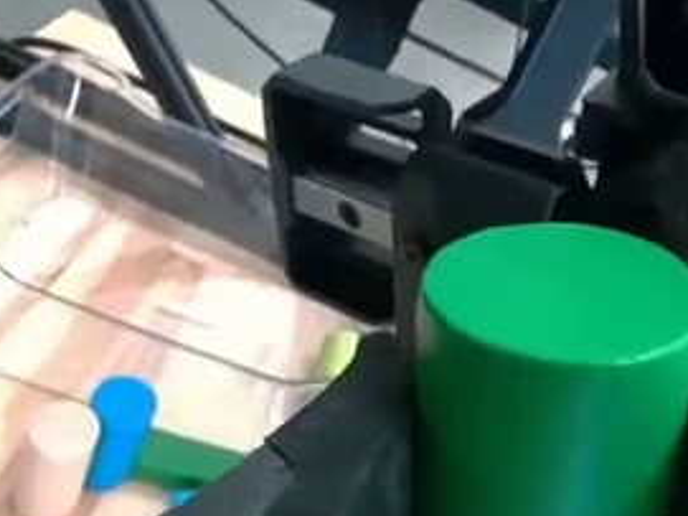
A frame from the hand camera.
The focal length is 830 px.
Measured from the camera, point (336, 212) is 17 centimeters away.
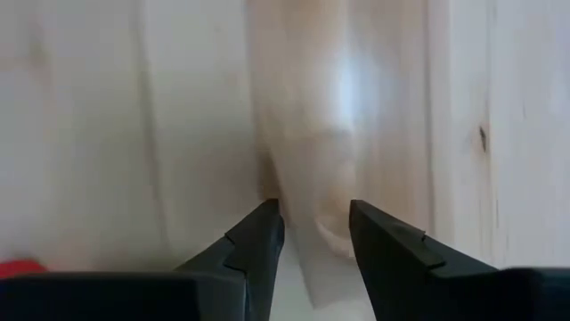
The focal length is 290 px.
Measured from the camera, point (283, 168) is 13 centimeters away.
